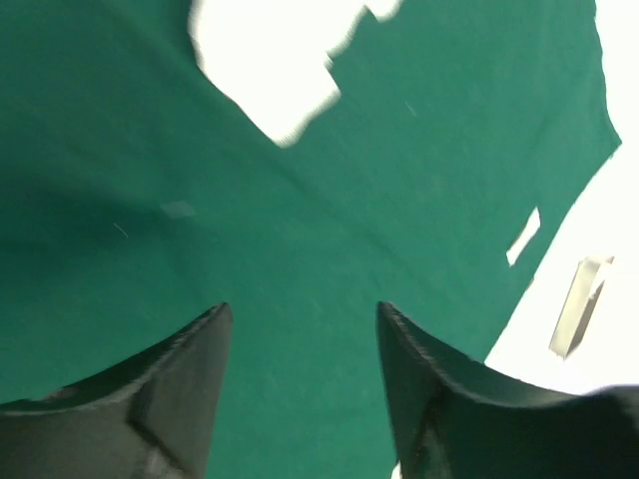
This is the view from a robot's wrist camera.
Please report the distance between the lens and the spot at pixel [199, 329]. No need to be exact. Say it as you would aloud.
One hundred ten millimetres

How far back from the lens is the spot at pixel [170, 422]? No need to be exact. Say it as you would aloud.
Eighty-three millimetres

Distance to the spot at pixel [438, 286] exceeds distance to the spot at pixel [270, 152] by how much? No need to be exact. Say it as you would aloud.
One hundred sixty millimetres

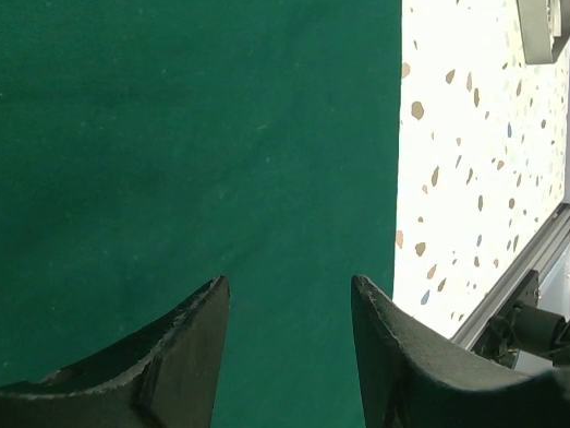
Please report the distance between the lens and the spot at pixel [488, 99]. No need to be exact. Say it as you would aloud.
Four hundred forty-two millimetres

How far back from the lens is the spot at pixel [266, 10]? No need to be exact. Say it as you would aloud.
Two hundred thirty-two millimetres

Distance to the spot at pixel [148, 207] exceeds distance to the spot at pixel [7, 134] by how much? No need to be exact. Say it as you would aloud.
Forty-two millimetres

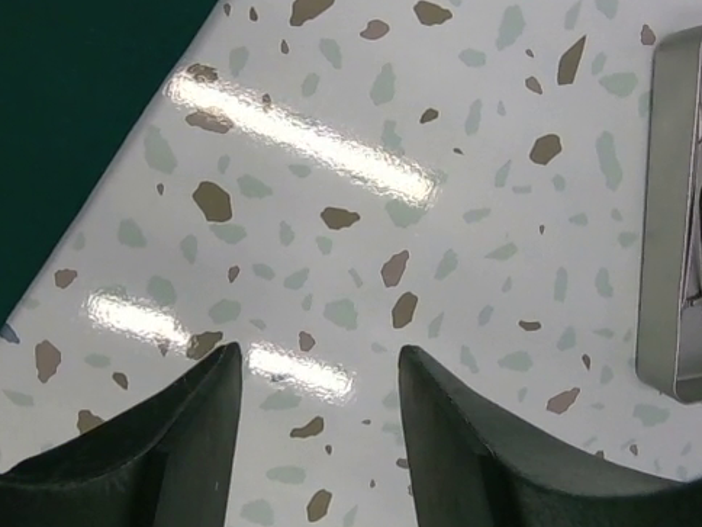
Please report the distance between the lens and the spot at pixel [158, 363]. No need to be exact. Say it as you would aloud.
Two hundred seventy-eight millimetres

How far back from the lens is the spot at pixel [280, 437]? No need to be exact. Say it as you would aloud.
Three hundred millimetres

